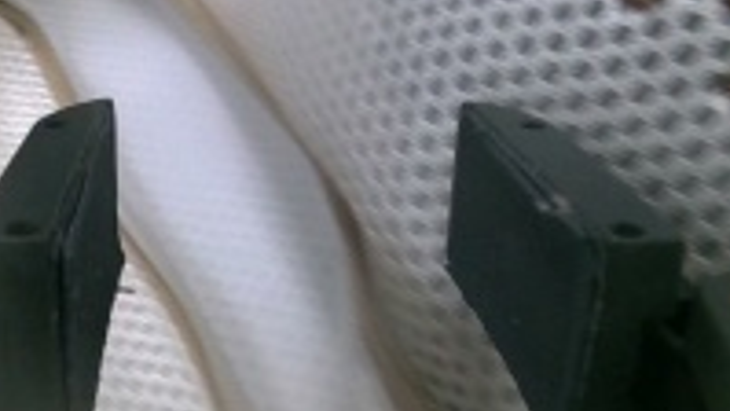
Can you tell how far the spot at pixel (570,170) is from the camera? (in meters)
approximately 0.087 m
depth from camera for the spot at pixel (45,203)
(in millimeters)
approximately 77 mm
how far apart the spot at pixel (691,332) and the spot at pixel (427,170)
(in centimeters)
approximately 7.0 cm
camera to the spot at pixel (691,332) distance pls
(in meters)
approximately 0.073 m
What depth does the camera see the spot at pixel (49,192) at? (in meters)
approximately 0.079 m
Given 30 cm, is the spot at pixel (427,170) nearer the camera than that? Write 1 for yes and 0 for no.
1
